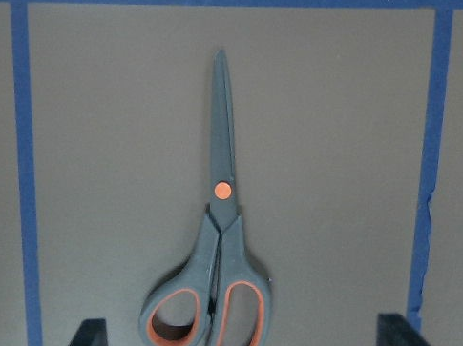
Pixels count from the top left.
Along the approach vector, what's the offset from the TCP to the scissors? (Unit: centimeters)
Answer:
10.8 cm or so.
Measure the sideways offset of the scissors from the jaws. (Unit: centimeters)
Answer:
Best guess: 0.6 cm to the left.
